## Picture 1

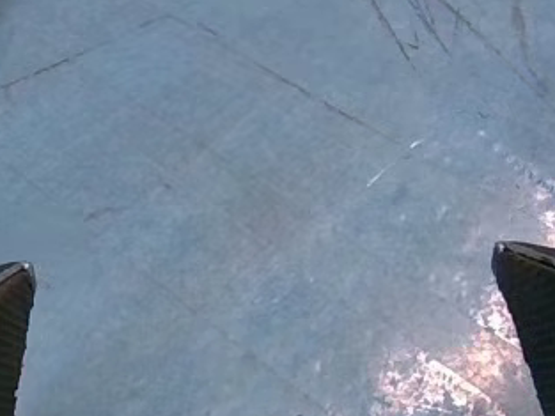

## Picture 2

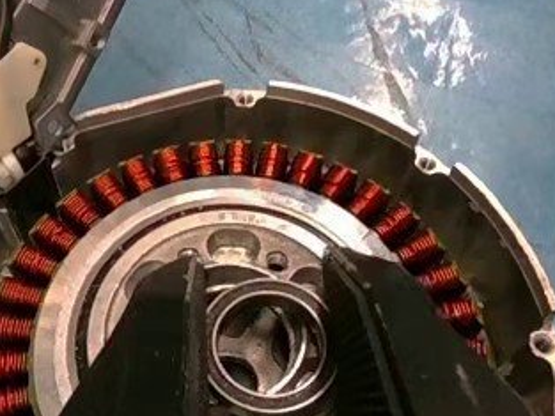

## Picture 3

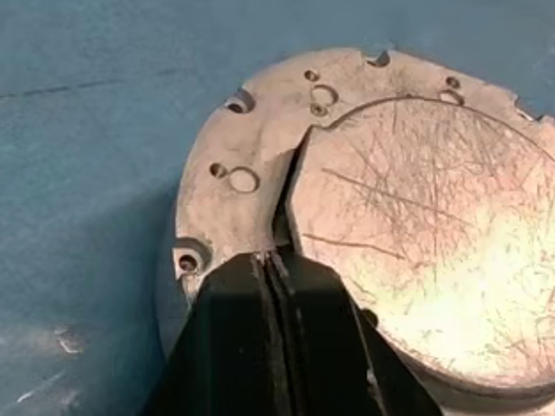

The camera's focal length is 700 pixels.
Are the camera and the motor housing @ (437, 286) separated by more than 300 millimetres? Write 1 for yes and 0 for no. 0
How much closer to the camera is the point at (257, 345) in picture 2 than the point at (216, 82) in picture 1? 88 millimetres
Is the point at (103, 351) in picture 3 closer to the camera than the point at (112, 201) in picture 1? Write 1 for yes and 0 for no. 1
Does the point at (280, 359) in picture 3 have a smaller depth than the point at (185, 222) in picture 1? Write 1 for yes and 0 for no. 1
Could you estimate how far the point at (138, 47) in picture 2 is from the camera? 177 millimetres
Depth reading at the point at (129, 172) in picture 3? 150 millimetres
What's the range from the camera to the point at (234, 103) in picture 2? 126 millimetres
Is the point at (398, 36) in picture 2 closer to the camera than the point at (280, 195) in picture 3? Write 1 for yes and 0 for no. 0
